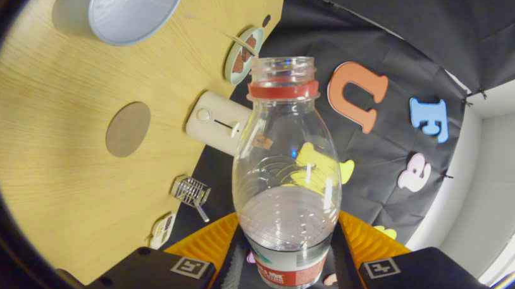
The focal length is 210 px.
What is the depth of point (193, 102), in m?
0.46
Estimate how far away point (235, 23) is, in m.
0.43
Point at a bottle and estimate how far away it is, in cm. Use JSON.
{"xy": [286, 181], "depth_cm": 8.9}
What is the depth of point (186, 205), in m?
0.74
